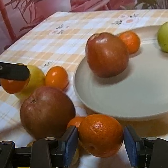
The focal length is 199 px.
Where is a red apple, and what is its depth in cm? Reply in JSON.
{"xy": [108, 54], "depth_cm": 26.1}
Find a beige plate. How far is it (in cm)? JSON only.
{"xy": [153, 89], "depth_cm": 24.6}
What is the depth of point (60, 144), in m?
0.103
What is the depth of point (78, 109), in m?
0.267
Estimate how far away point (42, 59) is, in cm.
41.9
